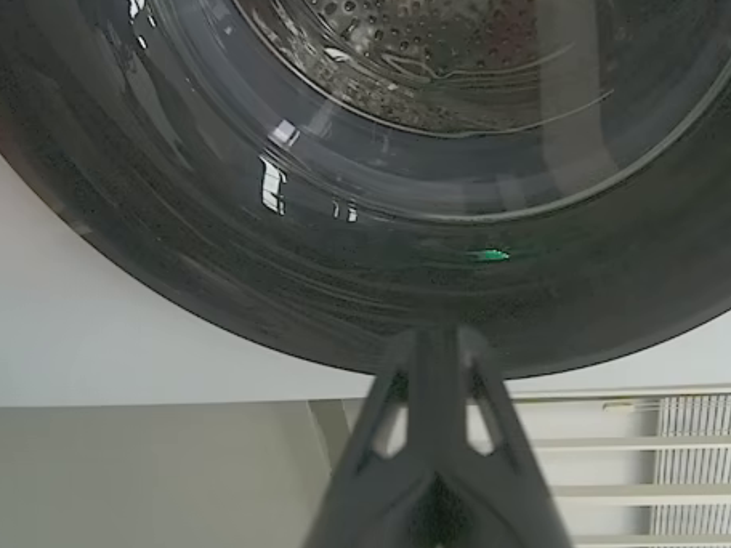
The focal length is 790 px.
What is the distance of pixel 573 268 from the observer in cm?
43.8

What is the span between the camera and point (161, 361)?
1.589 feet

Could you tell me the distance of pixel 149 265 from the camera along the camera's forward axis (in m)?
0.428

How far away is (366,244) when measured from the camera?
460mm

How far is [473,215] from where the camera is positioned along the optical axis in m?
0.445

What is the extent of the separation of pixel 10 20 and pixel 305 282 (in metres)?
0.197

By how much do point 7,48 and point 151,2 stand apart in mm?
69

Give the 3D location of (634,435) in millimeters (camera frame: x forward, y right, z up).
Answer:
(2022, 723, -436)

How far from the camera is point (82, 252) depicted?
453mm

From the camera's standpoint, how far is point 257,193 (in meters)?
0.442

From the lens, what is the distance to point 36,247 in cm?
45.5

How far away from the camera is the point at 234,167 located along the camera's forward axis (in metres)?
0.434

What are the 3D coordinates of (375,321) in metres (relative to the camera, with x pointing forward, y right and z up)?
(0.468, 0.008, -0.029)

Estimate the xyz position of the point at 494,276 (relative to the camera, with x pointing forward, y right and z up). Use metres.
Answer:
(0.453, 0.077, -0.002)
